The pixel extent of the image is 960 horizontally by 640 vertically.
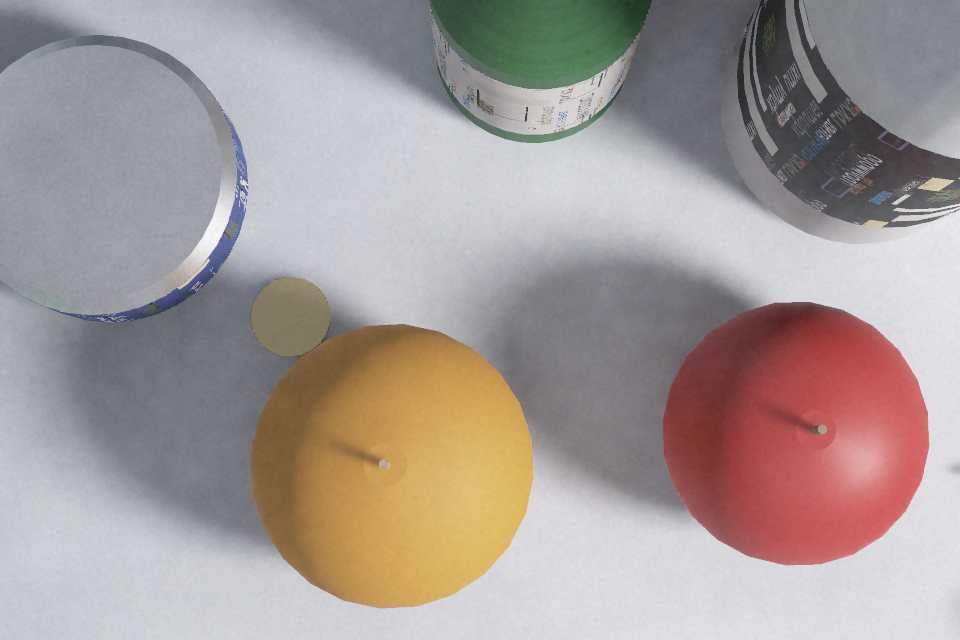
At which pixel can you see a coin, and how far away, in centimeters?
[290,316], 59.0 centimeters

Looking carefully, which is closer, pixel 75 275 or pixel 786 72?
pixel 786 72

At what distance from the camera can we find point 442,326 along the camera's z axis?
59.1 centimetres

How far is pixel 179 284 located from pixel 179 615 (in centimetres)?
10.5

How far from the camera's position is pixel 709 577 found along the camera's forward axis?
585 millimetres

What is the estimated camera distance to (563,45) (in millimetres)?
491

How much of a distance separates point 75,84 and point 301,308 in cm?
9.7

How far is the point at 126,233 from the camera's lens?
22.01 inches

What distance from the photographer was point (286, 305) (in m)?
0.590

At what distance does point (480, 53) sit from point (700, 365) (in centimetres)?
11.2

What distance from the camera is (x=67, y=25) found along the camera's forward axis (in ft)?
1.968

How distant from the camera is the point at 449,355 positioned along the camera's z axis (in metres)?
0.532

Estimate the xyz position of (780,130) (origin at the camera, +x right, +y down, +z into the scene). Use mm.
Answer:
(82, -52, 515)

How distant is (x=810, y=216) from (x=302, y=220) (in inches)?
6.23

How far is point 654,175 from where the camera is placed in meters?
0.595

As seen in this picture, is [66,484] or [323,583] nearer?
[323,583]

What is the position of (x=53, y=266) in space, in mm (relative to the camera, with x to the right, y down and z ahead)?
(-127, -16, 558)

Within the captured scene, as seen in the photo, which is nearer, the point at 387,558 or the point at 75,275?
the point at 387,558
